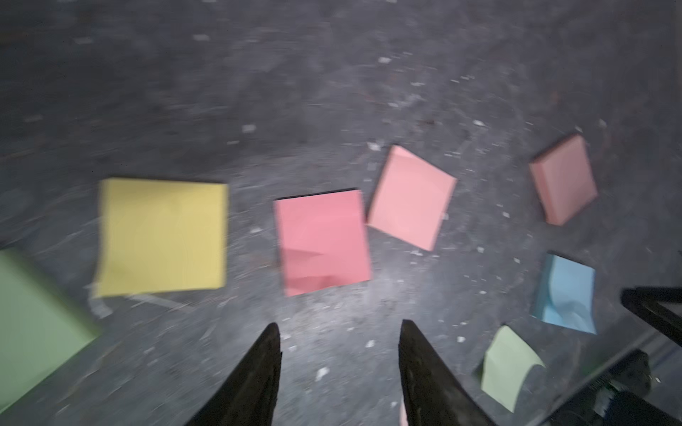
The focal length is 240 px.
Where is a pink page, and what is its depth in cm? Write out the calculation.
Position in the image: (320, 224)
Edge pixels: (317, 195), (328, 286)
Size in the image = sqrt((328 - 317)^2 + (286 - 195)^2) = 92 px
True size ≈ 7.5 cm
Depth = focal length * true size / size in the image = 240 * 7.5 / 92 = 19.6 cm
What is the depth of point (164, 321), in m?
0.183
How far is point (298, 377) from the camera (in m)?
0.217
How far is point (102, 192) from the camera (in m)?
0.166
